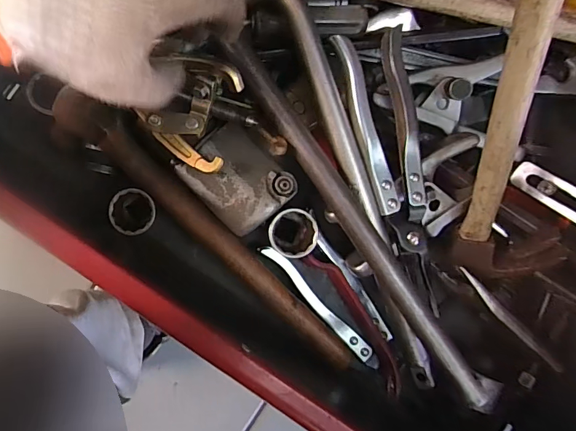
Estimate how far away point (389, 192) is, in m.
0.333
